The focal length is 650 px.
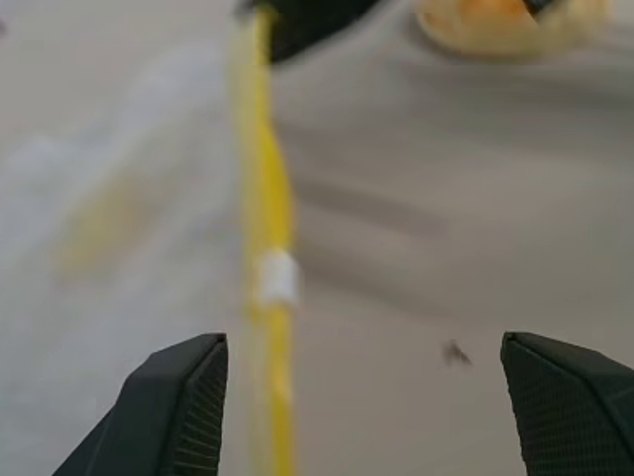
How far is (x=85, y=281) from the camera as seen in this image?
0.23 metres

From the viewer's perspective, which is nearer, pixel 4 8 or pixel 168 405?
pixel 168 405

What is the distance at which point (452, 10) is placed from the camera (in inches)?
12.62

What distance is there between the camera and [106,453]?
65 millimetres

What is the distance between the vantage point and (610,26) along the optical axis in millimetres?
331

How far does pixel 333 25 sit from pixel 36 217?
0.14m

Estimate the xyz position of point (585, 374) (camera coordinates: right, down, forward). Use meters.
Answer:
(0.033, 0.017, 0.078)

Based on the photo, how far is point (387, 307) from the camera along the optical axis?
0.21 meters

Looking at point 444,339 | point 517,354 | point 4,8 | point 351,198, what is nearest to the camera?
point 517,354

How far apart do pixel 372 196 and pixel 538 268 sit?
70 mm

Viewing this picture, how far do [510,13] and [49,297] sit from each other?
23.6 centimetres

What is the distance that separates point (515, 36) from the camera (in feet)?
0.99

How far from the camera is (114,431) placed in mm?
68

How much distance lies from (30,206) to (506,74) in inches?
8.74

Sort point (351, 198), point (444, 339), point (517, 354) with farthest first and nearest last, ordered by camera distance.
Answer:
point (351, 198) → point (444, 339) → point (517, 354)

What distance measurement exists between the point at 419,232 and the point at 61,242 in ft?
0.46

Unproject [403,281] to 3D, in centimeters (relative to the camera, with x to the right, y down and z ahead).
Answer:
(2.9, 1.5, 22.0)

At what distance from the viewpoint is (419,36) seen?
1.136 feet

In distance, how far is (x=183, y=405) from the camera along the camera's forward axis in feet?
0.24

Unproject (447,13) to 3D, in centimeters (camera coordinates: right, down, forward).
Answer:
(6.3, -10.8, 32.3)

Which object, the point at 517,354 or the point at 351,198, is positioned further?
the point at 351,198

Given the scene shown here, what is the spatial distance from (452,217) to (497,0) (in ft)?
0.42
